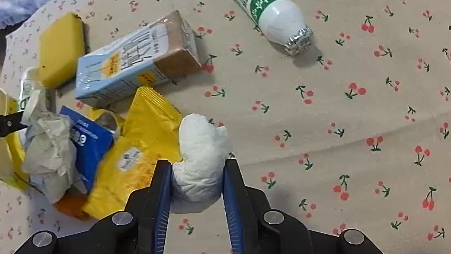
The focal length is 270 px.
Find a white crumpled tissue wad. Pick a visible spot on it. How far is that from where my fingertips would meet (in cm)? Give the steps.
Where the fingertips would meet: at (200, 174), depth ≈ 12.9 cm
White crumpled tissue wad: at (199, 154), depth ≈ 11.5 cm
Ahead = object depth − fingertip depth = 11.5 − 12.9 = -1.4 cm
Right of the fingertips ≈ 0.0 cm
Down from the fingertips ≈ -1.3 cm
Total distance = √(ahead² + right² + down²) = √((-1.4)² + 0.0² + (-1.3)²) = 1.9 cm
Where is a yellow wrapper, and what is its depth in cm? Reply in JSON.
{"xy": [144, 142], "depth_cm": 21.4}
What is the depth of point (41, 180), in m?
0.197
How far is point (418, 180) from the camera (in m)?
0.141
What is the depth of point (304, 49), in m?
0.209
